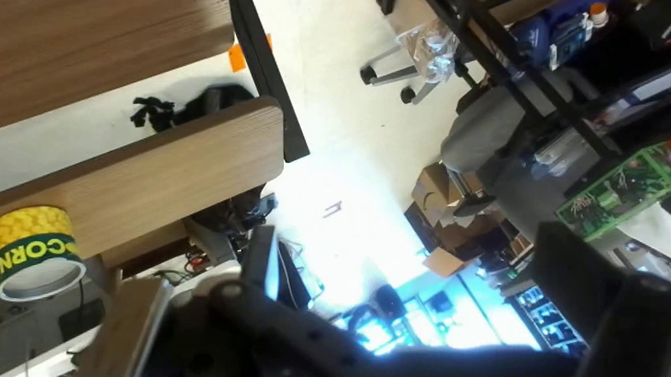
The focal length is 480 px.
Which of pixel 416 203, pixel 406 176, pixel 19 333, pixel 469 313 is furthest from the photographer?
pixel 469 313

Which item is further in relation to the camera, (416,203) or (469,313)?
(469,313)

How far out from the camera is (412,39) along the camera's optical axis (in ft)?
4.751

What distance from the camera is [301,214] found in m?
2.694

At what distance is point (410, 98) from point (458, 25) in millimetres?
861

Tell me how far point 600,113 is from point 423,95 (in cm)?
91.4

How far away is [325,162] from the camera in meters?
2.326

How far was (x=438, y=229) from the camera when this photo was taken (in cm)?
325.8

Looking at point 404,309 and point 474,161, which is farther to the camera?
point 404,309

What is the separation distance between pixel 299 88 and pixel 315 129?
31.5 centimetres

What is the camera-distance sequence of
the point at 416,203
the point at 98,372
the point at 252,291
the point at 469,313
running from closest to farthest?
the point at 98,372 < the point at 252,291 < the point at 416,203 < the point at 469,313

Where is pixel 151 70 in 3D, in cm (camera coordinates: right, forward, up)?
(-19.5, 49.9, 12.4)

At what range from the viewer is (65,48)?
432 millimetres

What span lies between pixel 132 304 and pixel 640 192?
127.0 cm

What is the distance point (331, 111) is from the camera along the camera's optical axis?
1.981 m

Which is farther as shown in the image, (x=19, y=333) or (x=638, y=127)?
(x=19, y=333)

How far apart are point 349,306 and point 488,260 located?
169.2 centimetres

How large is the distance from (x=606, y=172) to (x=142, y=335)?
49.42 inches

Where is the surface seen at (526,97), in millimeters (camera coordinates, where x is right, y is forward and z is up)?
(477, 1195, 228)

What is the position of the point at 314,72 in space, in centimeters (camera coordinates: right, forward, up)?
(-7.5, 171.4, 41.8)

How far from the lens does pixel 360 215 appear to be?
3.094 m

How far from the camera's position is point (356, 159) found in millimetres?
2449

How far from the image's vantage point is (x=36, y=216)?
0.407 metres
